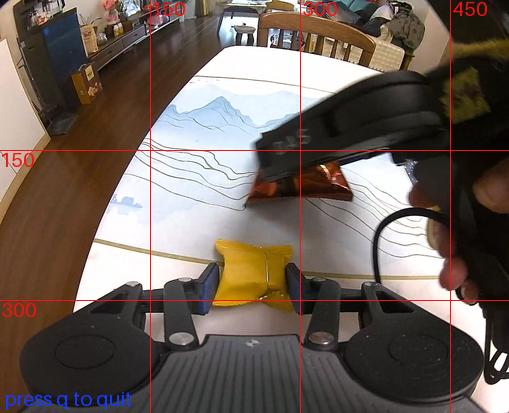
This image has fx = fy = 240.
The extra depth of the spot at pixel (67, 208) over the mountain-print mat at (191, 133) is 75.9 centimeters.
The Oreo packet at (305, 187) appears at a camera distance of 16.8 centimeters.
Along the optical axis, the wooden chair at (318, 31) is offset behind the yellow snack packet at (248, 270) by 52.7 centimeters.
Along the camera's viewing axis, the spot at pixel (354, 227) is 20.0 centimeters out.
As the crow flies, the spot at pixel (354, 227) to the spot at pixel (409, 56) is 210.5 centimeters.
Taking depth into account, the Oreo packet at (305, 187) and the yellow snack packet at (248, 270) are 7.1 centimeters apart.
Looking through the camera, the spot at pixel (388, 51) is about 130.9 centimeters away.
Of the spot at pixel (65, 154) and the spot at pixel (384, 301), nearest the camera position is the spot at pixel (384, 301).
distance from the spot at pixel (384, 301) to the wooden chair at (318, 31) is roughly 94.1 centimeters
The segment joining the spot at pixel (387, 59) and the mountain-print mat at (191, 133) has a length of 194.4 centimeters.
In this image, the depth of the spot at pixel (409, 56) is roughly 132.4 centimeters.
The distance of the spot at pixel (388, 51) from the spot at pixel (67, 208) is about 242.0 centimeters.
